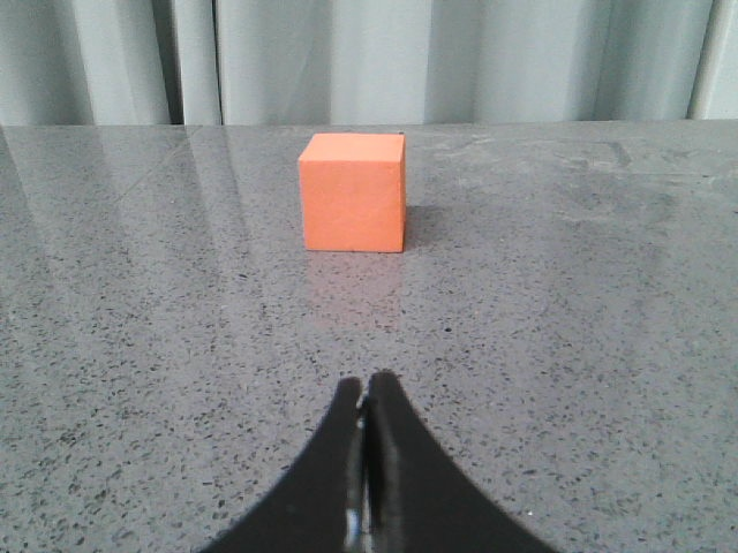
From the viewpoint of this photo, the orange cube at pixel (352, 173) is 13 inches away.
